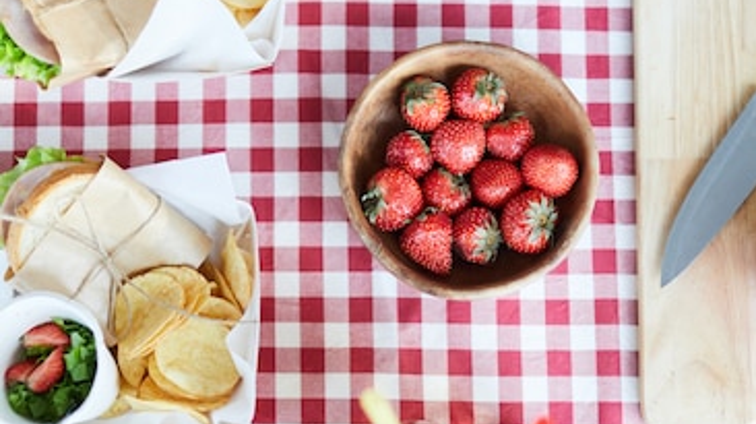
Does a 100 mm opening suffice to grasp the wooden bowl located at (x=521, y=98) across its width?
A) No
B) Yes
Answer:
A
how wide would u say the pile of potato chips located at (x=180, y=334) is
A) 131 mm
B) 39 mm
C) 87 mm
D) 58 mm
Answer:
C
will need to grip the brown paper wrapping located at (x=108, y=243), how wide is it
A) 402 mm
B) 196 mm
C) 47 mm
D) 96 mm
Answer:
D
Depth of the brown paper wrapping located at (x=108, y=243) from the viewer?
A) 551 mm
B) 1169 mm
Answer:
B
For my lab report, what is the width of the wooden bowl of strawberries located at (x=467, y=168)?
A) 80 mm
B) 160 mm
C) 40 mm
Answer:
B
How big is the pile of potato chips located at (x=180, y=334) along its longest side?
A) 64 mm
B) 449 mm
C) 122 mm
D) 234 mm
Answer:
C
